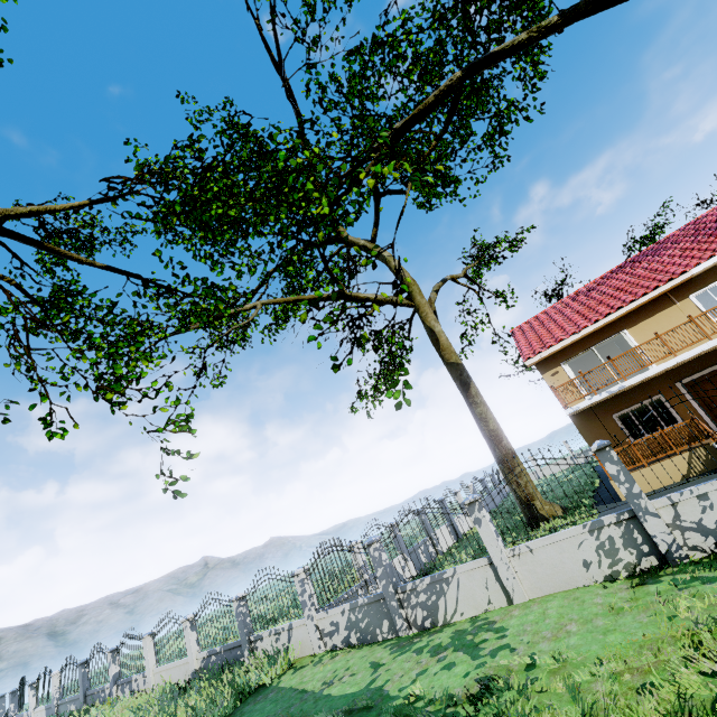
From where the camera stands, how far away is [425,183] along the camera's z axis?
20516 millimetres

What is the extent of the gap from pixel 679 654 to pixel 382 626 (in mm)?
7493

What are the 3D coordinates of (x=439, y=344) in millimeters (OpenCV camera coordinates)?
(4135, -713, 18250)

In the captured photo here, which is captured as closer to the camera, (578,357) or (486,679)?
(486,679)

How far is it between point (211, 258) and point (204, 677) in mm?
14817

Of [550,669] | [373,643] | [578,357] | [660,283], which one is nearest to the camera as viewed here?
[550,669]

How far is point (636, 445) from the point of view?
1535 cm

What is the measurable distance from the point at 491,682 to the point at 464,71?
10534mm

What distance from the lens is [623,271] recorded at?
62.9 ft

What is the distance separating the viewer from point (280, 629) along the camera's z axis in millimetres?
11672

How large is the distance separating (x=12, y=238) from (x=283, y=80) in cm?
1563

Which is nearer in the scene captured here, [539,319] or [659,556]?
[659,556]

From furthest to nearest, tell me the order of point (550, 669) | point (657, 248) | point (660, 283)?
point (657, 248), point (660, 283), point (550, 669)

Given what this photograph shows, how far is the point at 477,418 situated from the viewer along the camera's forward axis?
17078mm

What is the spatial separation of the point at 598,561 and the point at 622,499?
8241 millimetres

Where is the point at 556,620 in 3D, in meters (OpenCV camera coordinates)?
(3.52, 4.66, 6.39)

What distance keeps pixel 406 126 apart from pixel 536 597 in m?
10.7

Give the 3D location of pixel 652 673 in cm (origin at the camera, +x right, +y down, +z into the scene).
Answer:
(342, 366, 416)

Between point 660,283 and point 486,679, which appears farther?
point 660,283

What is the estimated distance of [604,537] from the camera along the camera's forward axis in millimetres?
7484

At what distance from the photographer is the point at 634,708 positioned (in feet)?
11.8

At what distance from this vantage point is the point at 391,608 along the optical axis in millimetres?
9633

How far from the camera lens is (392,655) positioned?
8047mm
